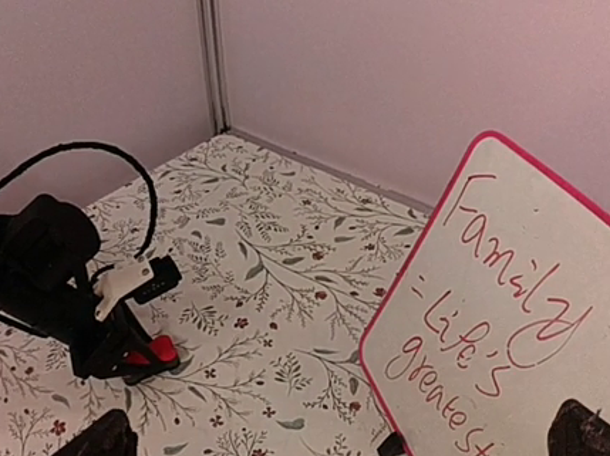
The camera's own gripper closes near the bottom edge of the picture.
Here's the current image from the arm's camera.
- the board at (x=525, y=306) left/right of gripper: right
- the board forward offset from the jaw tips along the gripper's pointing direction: 20.2 cm
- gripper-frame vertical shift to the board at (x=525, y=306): down 13.0 cm
